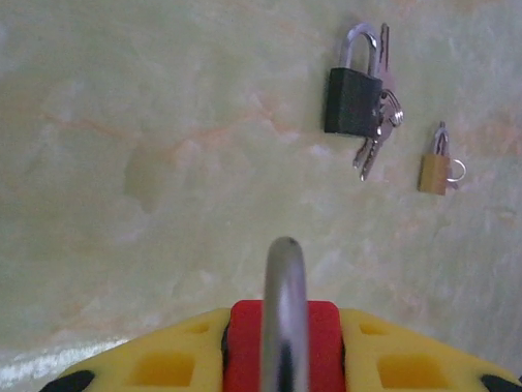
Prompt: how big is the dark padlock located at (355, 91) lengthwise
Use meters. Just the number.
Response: 0.049

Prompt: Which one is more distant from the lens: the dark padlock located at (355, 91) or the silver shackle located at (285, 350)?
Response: dark padlock

